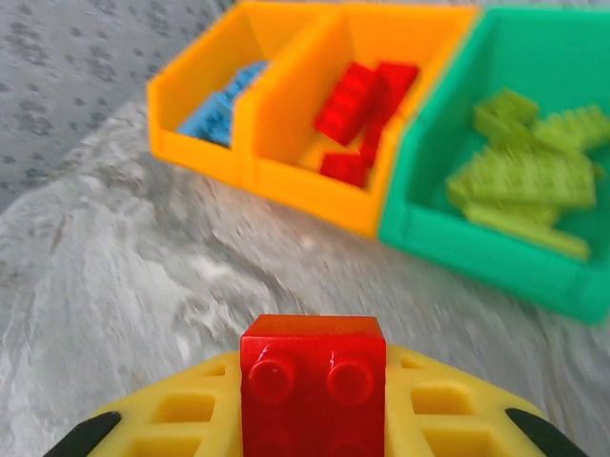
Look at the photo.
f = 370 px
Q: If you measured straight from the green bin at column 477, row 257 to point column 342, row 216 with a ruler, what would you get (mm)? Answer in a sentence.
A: The green bin at column 477, row 257 and point column 342, row 216 sit about 85 millimeters from each other.
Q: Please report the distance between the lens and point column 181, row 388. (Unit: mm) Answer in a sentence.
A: From the viewpoint of this photo, point column 181, row 388 is 70 millimeters away.
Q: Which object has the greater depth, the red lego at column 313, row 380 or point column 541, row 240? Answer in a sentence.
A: Of the red lego at column 313, row 380 and point column 541, row 240, the more distant from the viewpoint is point column 541, row 240.
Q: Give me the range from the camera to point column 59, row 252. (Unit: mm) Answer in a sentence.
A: From the look of it, point column 59, row 252 is 356 millimeters from the camera.
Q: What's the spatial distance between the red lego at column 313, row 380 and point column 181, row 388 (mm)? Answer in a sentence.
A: Point column 181, row 388 lies at a distance from the red lego at column 313, row 380 of about 26 millimeters.
